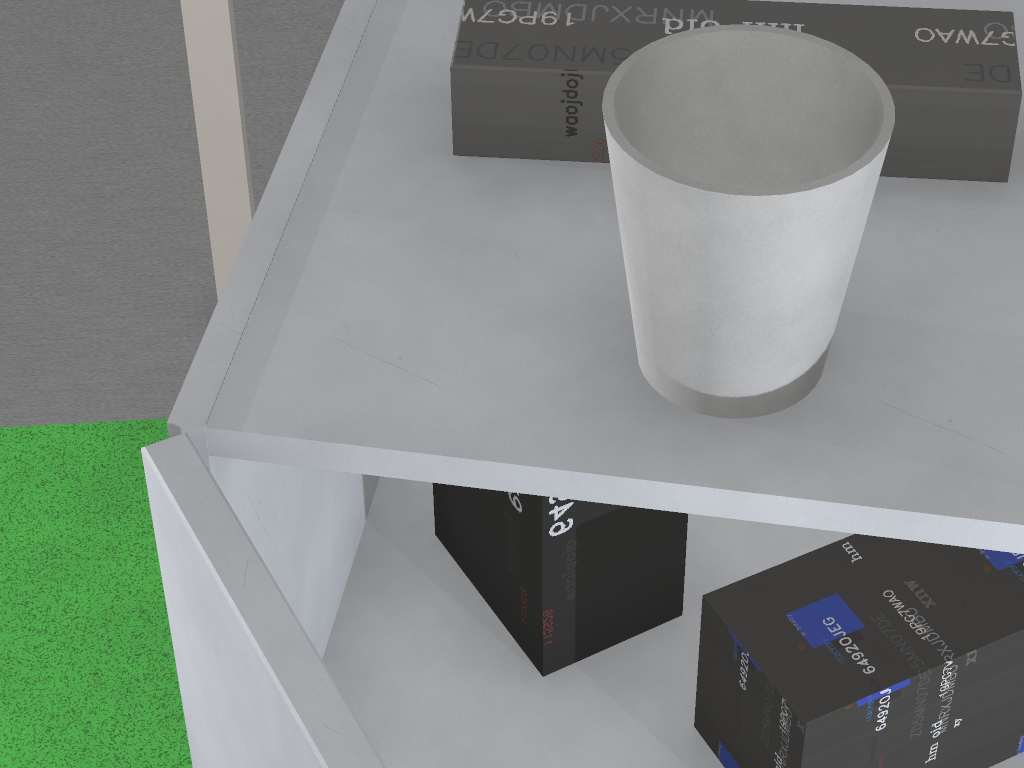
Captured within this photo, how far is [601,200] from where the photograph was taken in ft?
2.457

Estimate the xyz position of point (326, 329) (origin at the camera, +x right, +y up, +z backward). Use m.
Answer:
(-0.056, 0.016, -0.704)

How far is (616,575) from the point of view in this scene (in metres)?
0.847

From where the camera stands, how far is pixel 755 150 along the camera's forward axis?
0.681 metres

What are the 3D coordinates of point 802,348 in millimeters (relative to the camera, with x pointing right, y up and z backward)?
(81, 10, -658)

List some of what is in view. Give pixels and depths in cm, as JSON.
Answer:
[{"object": "cup", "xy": [741, 253], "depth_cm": 62.1}]

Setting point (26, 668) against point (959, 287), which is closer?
point (959, 287)

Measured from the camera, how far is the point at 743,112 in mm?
675

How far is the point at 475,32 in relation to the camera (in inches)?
29.77

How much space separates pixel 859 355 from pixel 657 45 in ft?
0.369

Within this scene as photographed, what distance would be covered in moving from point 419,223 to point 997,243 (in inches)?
7.11

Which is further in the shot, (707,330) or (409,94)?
(409,94)

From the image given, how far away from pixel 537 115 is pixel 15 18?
254.8 cm

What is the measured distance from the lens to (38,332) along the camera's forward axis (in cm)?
269.5

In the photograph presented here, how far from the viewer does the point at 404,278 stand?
2.366 ft

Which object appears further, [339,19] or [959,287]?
[339,19]

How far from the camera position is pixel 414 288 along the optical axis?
71.8 centimetres

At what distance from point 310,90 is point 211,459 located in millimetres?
165
